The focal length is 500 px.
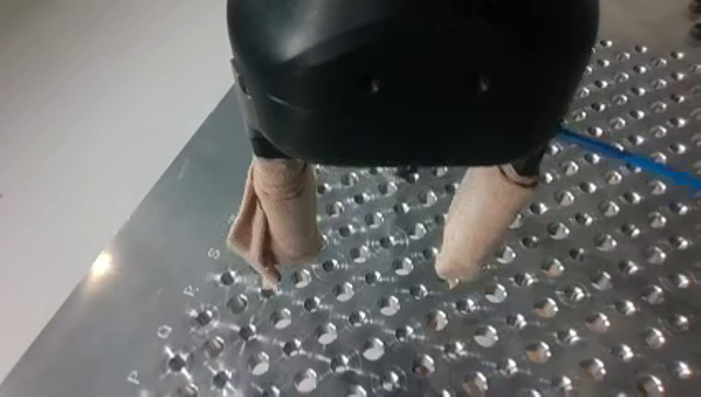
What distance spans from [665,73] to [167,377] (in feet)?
0.991

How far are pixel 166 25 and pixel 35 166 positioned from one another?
0.136m

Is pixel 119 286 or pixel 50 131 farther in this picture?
pixel 50 131

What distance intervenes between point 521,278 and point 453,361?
49 millimetres

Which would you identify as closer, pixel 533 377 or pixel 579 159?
pixel 533 377

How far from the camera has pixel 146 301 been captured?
0.703 ft

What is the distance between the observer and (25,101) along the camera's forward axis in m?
0.302

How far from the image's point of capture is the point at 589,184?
24.2 centimetres

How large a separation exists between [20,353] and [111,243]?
5.7 centimetres

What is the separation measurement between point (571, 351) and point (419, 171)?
0.350ft

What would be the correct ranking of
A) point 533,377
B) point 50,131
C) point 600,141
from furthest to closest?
1. point 50,131
2. point 600,141
3. point 533,377

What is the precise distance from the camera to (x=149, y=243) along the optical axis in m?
0.232

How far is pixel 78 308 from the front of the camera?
0.700ft

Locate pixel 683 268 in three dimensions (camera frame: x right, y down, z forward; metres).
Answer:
(0.138, 0.023, 0.212)

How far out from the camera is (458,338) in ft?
0.652

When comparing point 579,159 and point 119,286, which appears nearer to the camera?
point 119,286

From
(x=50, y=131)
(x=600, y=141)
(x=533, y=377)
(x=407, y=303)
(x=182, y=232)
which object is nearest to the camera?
(x=533, y=377)

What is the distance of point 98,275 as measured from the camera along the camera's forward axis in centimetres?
22.3

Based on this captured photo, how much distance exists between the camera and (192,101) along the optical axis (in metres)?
0.295

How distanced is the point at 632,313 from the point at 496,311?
5.3 cm

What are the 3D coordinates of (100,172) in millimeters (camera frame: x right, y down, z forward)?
(-134, -22, 264)

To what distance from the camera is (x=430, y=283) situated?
8.42 inches

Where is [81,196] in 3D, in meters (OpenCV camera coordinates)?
(-0.138, -0.009, 0.254)
